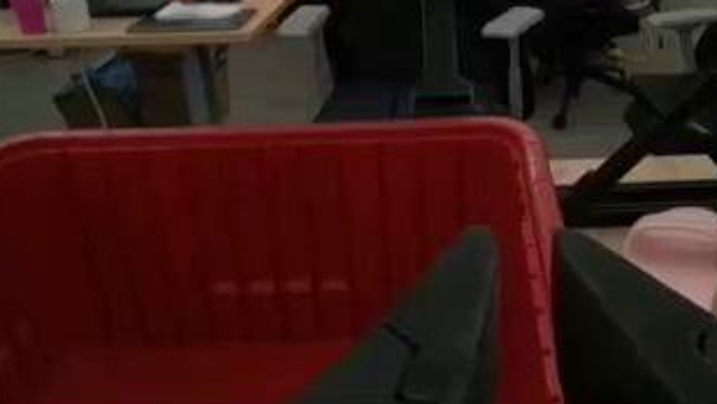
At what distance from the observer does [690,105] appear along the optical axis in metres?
0.765

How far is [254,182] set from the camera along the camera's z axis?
45.9cm

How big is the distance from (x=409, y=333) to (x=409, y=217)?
0.379m

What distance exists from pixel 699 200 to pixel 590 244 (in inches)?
33.12

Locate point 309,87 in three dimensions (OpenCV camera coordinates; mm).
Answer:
(-154, -379, 2484)

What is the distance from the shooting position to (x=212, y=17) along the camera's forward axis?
7.657 feet

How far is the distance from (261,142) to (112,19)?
2129 mm

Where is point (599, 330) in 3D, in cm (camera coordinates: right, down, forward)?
(2.6, 1.4, 7.9)

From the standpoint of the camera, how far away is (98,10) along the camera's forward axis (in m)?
2.457

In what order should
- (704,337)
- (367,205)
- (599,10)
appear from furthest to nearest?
1. (599,10)
2. (367,205)
3. (704,337)

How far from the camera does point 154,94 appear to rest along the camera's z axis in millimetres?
2859

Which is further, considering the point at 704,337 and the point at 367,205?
the point at 367,205

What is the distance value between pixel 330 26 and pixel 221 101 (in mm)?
446

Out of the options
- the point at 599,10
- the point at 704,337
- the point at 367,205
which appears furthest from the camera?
the point at 599,10

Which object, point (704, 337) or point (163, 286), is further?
point (163, 286)

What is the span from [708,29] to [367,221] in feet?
7.447

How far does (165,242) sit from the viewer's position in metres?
0.483

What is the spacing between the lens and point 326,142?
445 millimetres

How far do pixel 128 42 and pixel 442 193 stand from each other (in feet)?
6.411

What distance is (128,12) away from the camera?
247.6cm

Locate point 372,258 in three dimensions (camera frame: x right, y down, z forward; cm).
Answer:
(1.0, 3.4, 46.6)

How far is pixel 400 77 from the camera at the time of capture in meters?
2.361
